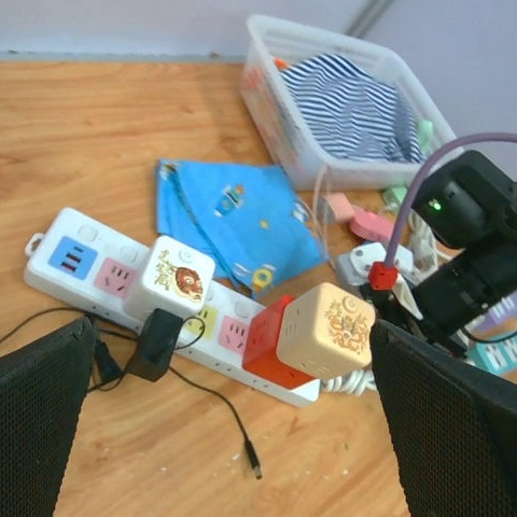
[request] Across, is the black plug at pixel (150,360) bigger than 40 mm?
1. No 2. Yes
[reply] 1
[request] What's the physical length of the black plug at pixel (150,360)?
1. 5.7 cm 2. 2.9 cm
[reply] 1
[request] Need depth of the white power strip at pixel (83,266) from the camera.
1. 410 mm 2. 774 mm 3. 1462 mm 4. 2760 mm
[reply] 1
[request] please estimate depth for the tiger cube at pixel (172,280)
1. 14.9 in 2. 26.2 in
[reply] 1
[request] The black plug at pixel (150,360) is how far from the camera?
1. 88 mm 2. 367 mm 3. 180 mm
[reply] 2
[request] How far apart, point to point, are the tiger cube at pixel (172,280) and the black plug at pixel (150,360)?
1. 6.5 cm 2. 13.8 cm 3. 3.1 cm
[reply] 1
